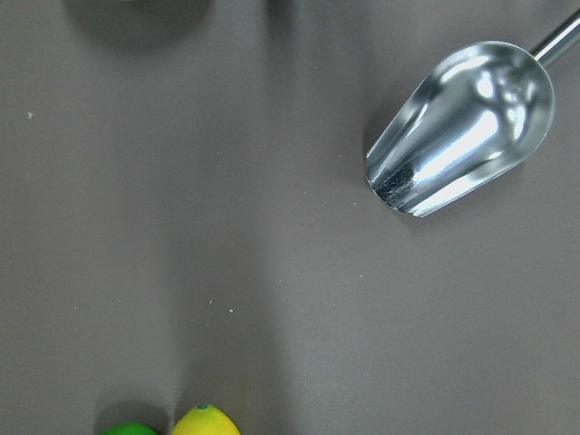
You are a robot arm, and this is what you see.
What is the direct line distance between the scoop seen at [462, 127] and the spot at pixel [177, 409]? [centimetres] 34.1 cm
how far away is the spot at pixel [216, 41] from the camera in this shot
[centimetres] 35.6 cm
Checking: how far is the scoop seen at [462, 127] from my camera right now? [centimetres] 32.6 cm
